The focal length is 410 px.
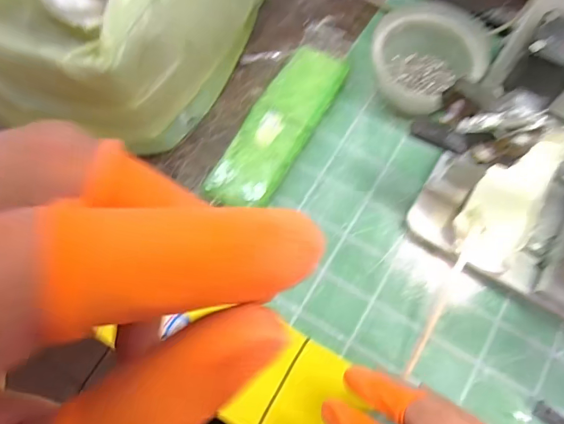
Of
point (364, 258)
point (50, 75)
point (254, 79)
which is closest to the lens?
point (50, 75)

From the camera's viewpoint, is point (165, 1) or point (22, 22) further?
point (22, 22)

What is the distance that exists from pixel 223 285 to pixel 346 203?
301 mm

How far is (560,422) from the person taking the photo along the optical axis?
292 millimetres

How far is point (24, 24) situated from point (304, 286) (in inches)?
12.19

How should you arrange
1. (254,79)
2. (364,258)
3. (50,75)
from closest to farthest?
(50,75) → (364,258) → (254,79)

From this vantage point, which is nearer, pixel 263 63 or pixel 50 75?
pixel 50 75

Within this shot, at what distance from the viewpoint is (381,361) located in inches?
12.52

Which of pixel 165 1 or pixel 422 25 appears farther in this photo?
pixel 422 25

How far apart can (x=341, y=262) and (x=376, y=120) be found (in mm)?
143

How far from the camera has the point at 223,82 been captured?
0.41m

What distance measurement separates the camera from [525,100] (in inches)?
9.88

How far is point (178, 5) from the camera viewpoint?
12.88 inches

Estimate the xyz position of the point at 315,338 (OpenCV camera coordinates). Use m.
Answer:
(0.027, 0.101, 0.323)

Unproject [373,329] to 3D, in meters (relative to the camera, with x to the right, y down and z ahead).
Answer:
(0.075, 0.096, 0.326)

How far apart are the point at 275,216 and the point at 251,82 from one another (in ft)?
1.15

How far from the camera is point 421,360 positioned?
31.6 centimetres

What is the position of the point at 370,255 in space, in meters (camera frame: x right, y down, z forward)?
(0.076, 0.038, 0.349)

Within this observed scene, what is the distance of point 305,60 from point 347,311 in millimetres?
243

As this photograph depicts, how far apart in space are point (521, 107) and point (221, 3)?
259 millimetres

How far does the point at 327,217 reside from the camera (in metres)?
0.36

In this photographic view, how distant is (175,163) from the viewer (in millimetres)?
386

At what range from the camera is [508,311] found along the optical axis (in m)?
0.33
